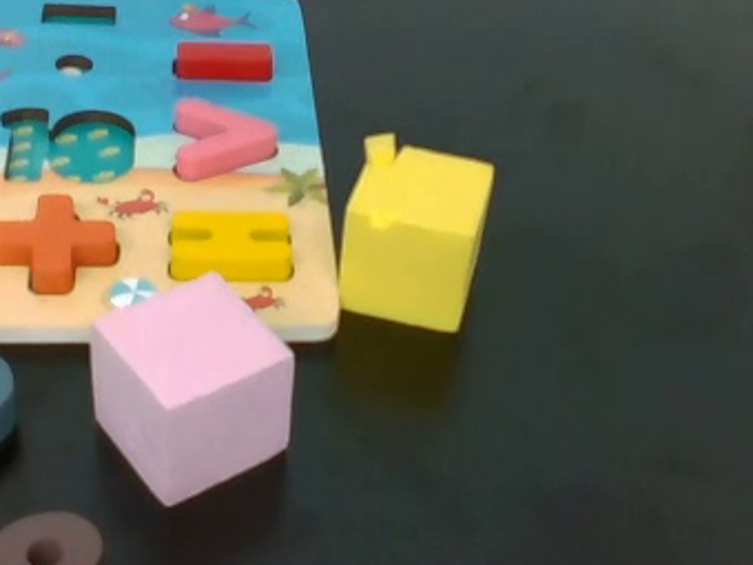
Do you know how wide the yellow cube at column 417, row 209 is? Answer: Roughly 3.2 centimetres.
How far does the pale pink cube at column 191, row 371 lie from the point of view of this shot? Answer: Roughly 26.9 centimetres.
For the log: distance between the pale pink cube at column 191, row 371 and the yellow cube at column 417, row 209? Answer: Roughly 8.0 centimetres.
